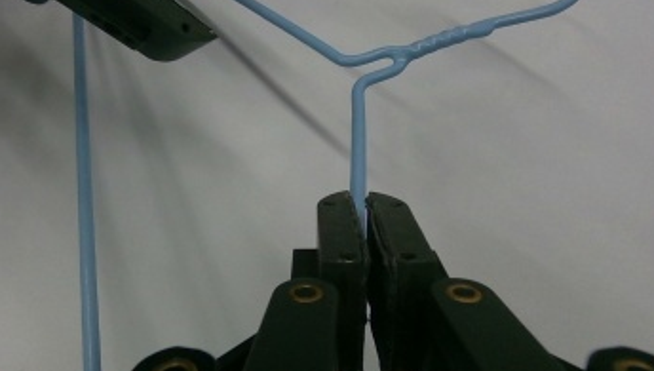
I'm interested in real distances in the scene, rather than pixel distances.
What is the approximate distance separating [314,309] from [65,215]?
13.9 centimetres

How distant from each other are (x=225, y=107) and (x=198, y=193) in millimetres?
42

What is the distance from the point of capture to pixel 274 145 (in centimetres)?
17.6

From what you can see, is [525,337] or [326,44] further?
[326,44]

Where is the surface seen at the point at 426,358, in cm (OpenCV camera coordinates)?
(1.9, 3.2, 7.5)

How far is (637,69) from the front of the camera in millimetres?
197

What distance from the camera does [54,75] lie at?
0.625 feet

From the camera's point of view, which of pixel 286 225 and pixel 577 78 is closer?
pixel 286 225

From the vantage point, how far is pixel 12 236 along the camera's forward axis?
0.514ft

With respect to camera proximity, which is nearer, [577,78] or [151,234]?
[151,234]

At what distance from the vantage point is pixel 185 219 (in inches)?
6.35

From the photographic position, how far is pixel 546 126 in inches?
7.19

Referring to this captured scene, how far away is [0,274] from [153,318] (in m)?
0.062

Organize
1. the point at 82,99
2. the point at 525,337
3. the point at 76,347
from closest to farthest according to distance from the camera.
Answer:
the point at 525,337 < the point at 76,347 < the point at 82,99

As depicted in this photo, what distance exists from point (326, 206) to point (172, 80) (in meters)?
0.128

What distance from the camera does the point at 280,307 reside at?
0.067 m

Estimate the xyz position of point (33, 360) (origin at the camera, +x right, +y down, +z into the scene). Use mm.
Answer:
(-102, 60, 138)

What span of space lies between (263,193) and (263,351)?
0.370 ft

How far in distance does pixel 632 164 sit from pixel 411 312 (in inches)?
6.06

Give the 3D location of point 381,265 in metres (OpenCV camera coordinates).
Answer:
(0.011, 0.016, 0.082)

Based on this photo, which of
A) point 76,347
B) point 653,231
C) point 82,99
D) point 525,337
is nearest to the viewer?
point 525,337

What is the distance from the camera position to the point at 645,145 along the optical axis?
17.9 cm

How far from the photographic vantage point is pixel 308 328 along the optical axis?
6.2 centimetres
